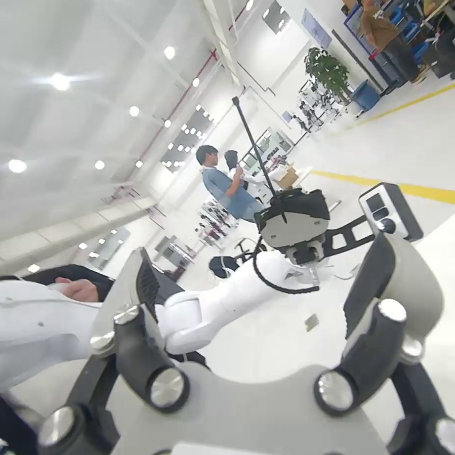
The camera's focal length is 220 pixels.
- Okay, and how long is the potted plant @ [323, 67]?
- about 1.11m
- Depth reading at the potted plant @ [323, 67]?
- about 4.59m
